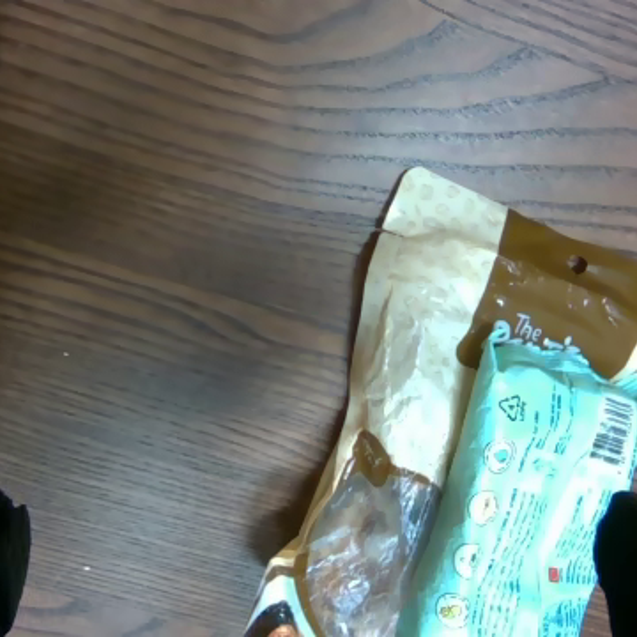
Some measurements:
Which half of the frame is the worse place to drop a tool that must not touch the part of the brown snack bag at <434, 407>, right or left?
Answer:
right
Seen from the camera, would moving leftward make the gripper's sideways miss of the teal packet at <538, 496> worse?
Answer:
yes
